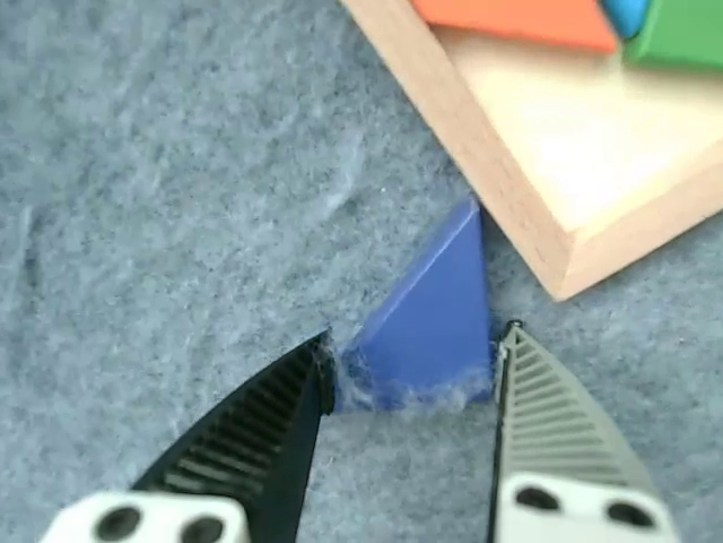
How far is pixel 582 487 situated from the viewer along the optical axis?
76mm

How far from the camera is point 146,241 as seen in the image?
0.123 m

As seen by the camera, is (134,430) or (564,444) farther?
(134,430)

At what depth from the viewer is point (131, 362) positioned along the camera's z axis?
0.136 metres

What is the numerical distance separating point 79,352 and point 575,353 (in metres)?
0.127

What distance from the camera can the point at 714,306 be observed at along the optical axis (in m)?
0.115

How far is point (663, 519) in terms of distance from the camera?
0.229 feet

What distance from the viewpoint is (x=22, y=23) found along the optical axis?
0.108m

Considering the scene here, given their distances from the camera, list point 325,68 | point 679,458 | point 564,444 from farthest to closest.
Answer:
point 679,458 > point 325,68 > point 564,444

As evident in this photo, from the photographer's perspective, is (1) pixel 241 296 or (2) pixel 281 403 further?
(1) pixel 241 296

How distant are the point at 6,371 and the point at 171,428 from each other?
48 mm

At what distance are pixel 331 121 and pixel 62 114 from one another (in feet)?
0.199

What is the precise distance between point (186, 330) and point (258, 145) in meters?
0.051

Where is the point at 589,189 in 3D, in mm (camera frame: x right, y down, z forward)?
(47, -17, 106)

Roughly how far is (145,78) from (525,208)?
8.5 cm

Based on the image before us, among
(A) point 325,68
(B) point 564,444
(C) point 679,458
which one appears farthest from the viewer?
(C) point 679,458

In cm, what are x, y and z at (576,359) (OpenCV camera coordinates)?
(5.2, 2.1, 12.3)

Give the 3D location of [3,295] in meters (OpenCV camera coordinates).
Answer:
(-0.093, 0.006, 0.132)

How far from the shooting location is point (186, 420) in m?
0.141

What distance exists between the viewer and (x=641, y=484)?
7.6 cm

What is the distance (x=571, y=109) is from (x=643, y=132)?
0.015 meters

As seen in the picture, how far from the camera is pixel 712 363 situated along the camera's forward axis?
0.120 meters

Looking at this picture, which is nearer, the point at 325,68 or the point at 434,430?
the point at 325,68
